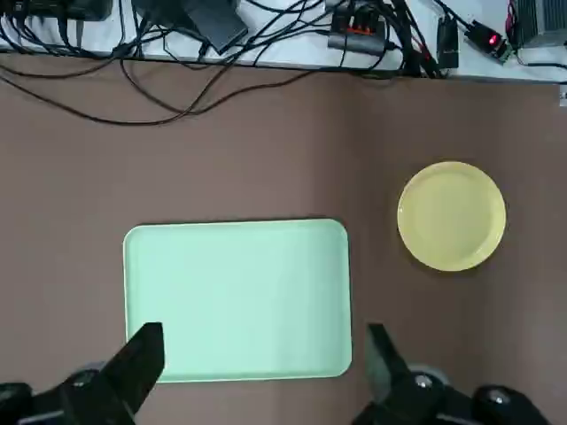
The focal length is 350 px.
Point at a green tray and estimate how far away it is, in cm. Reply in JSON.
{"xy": [238, 299], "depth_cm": 59.1}
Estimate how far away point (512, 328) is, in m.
0.593
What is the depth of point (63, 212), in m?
0.592
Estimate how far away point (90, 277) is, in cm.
59.1
